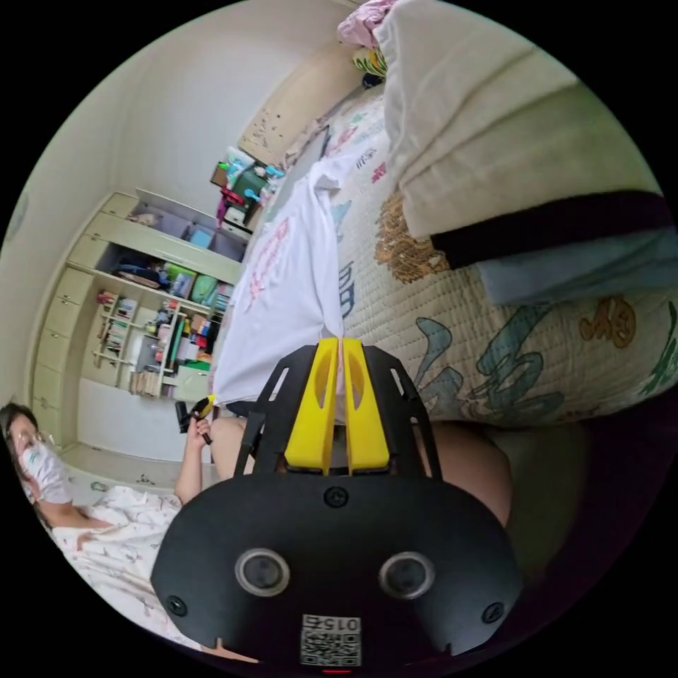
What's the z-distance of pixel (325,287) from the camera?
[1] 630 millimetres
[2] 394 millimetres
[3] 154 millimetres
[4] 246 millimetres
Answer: 2
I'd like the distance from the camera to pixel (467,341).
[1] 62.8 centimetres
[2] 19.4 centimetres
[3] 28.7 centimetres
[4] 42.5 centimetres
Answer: 2
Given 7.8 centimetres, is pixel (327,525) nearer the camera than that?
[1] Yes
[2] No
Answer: 1
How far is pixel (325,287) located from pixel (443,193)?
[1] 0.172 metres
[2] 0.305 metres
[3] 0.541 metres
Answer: 2
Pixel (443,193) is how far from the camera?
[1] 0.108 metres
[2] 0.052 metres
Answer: 1
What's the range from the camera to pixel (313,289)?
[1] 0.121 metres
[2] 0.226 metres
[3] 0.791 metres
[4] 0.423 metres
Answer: 4
